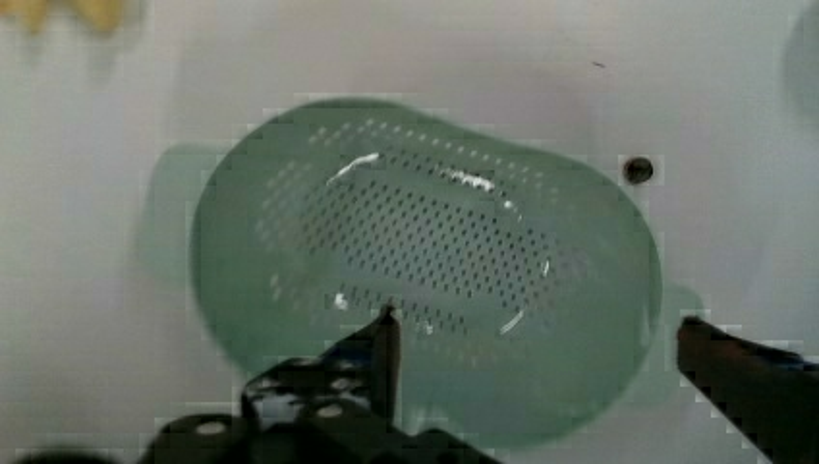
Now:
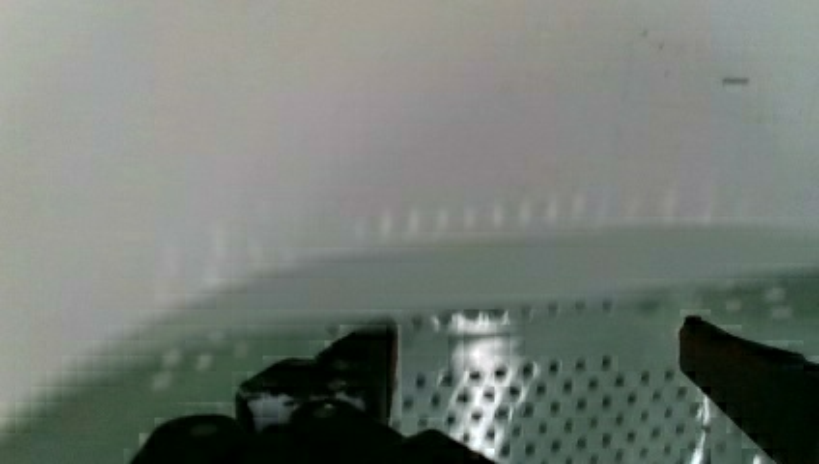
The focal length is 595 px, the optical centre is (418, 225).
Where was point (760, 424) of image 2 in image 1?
on the gripper
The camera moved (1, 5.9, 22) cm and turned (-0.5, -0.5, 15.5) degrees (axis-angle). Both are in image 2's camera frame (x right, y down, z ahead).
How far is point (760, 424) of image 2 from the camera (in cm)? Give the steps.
Match in image 1: it moves with the camera, so can't triangulate
Depth ≈ 13.0 cm
